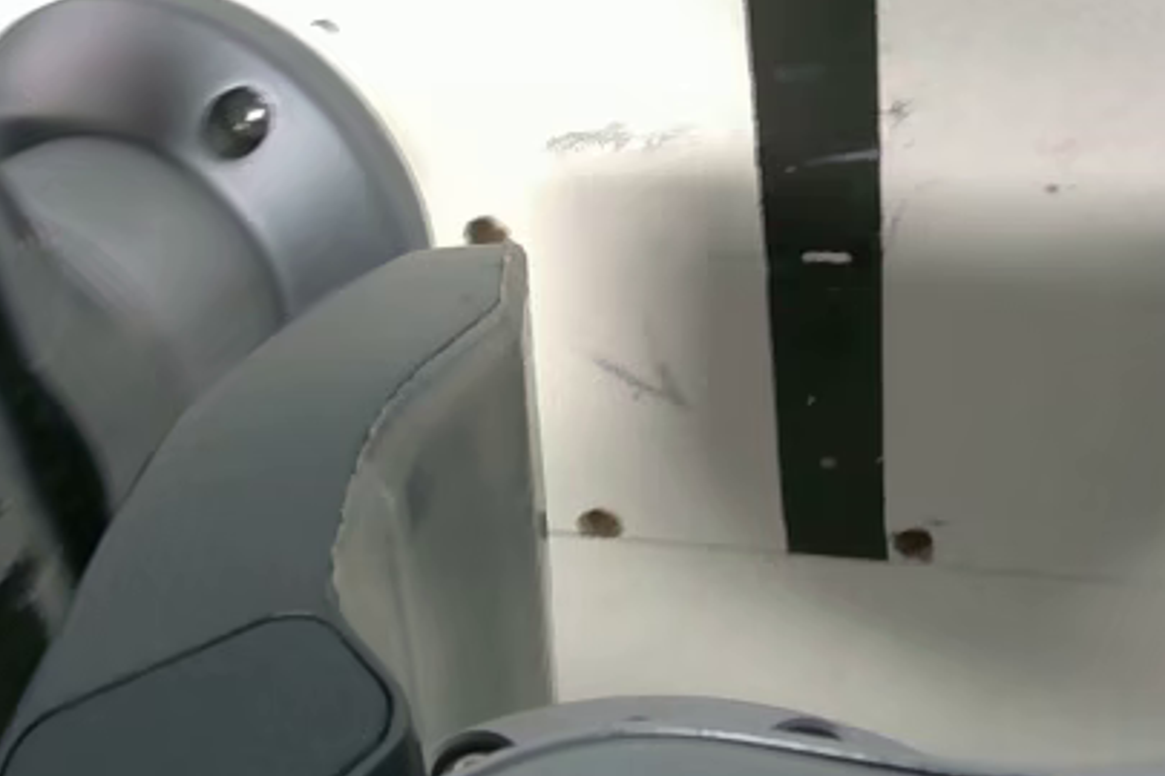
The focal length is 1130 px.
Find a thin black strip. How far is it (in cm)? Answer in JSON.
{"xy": [815, 159], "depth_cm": 18.6}
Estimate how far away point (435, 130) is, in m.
0.205
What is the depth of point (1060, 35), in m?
0.165
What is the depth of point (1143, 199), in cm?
17.3
